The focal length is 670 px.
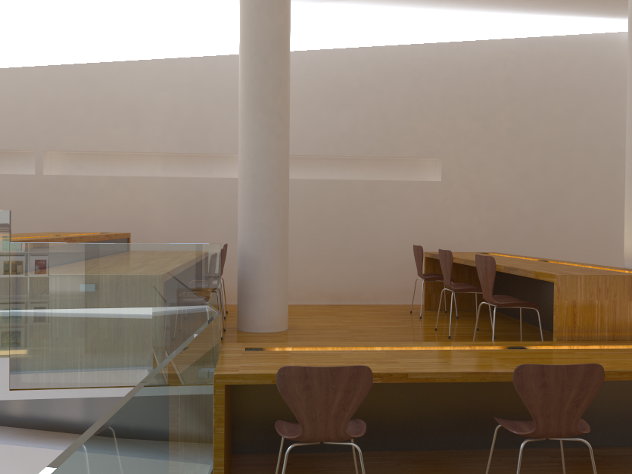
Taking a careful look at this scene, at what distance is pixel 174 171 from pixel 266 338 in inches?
118

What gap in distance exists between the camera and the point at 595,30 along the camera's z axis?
25.4 feet

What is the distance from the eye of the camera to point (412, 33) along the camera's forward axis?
7.56m

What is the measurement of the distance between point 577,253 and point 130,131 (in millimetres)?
5164

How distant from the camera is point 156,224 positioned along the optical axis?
725 centimetres

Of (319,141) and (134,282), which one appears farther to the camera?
(319,141)

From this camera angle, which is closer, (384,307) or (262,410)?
(262,410)

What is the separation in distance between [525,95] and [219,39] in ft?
11.4

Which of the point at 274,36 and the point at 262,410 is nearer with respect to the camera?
the point at 262,410

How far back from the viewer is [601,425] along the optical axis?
3.83m

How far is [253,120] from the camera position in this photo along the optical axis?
5446 mm

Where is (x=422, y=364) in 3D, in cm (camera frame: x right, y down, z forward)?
(50, 60, 315)

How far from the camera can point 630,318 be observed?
3.88m

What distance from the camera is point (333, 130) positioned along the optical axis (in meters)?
7.39

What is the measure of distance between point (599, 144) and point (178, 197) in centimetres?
478

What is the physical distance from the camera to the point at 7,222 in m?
3.50

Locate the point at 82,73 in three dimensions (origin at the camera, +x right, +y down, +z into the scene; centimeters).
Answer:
(-249, -174, 716)

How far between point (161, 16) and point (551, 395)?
6.11 m

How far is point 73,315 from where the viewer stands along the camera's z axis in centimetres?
356

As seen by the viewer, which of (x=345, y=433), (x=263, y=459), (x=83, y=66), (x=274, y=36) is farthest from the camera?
(x=83, y=66)

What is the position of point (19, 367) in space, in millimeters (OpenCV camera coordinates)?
(-1554, 684, 3522)

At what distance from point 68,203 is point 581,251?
18.7ft

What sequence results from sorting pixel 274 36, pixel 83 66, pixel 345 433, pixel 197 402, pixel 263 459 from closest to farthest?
1. pixel 345 433
2. pixel 197 402
3. pixel 263 459
4. pixel 274 36
5. pixel 83 66
